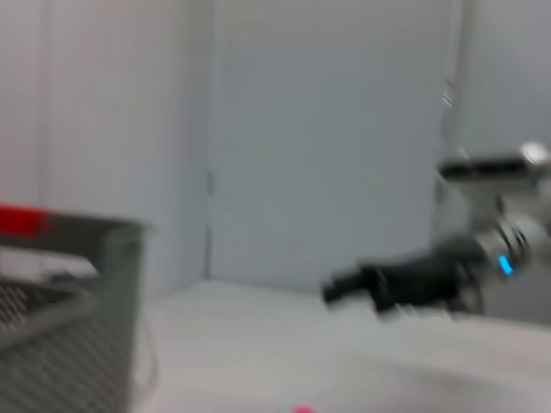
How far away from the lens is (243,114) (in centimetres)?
93.1

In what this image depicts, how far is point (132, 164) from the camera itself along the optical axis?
29.12 inches

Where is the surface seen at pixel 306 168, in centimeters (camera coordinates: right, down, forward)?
(6.2, -7.2, 90.3)

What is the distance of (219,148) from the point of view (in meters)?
0.952

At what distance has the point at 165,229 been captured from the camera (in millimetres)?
834

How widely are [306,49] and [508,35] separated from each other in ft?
1.021

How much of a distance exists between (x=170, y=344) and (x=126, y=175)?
0.787 feet

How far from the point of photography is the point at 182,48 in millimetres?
825

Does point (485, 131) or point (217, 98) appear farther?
point (217, 98)

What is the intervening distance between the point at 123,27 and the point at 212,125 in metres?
0.273

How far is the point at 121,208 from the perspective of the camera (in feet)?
2.388

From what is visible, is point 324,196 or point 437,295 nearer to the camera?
point 437,295

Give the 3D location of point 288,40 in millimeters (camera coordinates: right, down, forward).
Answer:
(31, -287, 892)

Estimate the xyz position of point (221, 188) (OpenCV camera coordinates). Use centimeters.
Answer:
(-8.9, -4.0, 95.9)

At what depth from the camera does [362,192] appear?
2.877ft

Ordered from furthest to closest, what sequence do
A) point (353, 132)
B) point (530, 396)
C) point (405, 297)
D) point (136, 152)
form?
point (353, 132), point (136, 152), point (530, 396), point (405, 297)

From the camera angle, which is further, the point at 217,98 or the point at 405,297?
the point at 217,98

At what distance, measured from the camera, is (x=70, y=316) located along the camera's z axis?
286mm

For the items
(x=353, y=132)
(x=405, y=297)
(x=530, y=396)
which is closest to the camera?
(x=405, y=297)

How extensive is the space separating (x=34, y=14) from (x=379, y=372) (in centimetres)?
54.4

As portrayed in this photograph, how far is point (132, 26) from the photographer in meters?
0.709

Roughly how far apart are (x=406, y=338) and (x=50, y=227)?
1.599 feet

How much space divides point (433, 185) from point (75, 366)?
66.7cm
